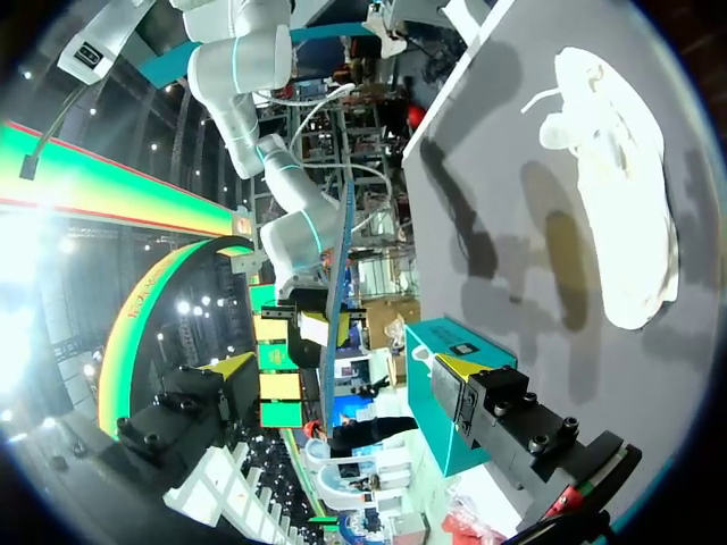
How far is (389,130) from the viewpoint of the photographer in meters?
2.459

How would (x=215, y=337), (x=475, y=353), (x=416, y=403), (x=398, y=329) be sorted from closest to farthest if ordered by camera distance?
(x=475, y=353), (x=416, y=403), (x=398, y=329), (x=215, y=337)

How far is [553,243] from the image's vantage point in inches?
10.31

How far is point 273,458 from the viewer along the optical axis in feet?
19.110

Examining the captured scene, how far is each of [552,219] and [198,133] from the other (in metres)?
7.239

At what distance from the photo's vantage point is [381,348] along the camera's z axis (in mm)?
3123

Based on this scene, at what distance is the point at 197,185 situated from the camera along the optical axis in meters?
5.068

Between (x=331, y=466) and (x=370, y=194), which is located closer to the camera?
(x=370, y=194)

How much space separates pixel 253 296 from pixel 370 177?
222.02 inches

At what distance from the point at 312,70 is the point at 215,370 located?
5243 mm

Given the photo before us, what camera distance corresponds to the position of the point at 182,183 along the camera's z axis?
453.4cm

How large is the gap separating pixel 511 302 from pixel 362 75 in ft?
15.891

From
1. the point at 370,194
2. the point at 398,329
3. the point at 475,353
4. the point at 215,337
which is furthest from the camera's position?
the point at 215,337

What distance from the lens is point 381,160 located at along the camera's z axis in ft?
7.928

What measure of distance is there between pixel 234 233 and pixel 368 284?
4.518 m

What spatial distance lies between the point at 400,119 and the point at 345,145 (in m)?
0.834

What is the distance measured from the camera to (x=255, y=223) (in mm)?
2194

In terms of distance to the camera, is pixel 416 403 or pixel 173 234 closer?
pixel 416 403

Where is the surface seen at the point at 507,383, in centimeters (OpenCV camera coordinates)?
(5.3, 3.9, 6.3)

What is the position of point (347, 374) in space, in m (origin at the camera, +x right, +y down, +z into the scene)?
(-0.198, 3.040, 6.581)

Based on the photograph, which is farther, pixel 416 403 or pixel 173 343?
pixel 173 343

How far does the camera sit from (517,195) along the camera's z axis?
329 mm

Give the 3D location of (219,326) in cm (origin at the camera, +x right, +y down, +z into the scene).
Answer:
(-381.4, 160.1, 596.7)
